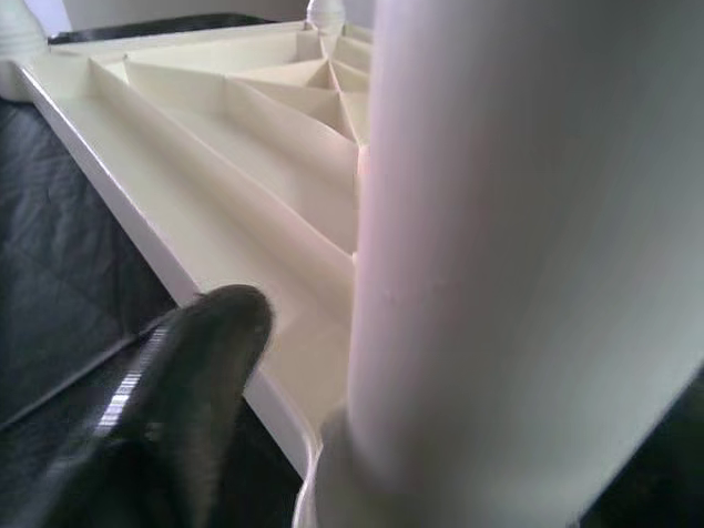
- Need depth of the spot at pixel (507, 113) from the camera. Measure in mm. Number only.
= 47
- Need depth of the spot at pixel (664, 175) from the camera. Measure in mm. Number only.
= 51
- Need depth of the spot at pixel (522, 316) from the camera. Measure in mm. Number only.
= 61
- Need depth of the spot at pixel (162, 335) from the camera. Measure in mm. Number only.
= 77
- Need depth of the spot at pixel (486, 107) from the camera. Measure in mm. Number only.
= 46
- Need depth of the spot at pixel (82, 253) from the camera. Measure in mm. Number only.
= 229
